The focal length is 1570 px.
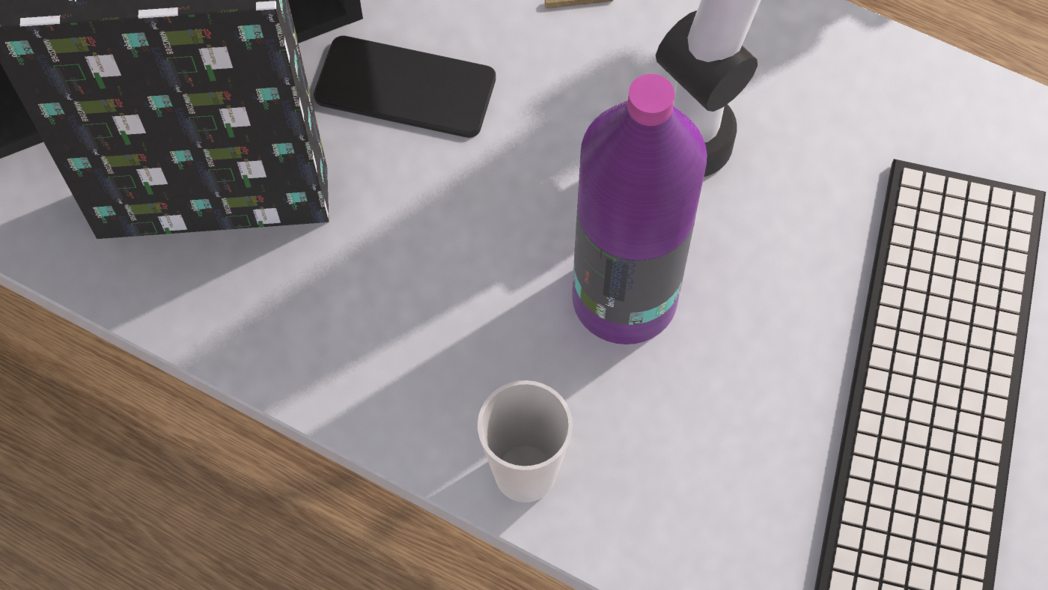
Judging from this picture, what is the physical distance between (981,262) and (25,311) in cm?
122.7

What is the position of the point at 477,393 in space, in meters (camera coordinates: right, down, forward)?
(-0.038, 0.079, 1.263)

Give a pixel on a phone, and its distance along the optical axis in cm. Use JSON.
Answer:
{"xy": [405, 86], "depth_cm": 137.7}

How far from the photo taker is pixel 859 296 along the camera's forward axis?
129.9 centimetres

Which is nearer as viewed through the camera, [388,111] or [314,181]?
[314,181]

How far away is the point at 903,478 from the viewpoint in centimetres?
121.4

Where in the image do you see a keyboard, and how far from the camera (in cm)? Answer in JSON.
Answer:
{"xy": [934, 386], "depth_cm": 124.6}

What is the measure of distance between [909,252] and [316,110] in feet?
1.718

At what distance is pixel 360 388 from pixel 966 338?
0.491 metres

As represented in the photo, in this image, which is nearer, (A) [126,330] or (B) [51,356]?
(A) [126,330]

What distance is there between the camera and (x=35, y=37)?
105.8cm

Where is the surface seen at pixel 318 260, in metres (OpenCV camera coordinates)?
(-0.173, -0.029, 1.314)

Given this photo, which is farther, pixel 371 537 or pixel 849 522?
pixel 371 537

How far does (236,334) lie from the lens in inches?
50.62

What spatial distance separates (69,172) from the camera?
4.005 ft

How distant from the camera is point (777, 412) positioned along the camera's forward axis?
1.255 metres

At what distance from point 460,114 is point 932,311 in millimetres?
433

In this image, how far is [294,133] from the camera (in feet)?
3.922

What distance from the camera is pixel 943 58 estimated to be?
1398 millimetres
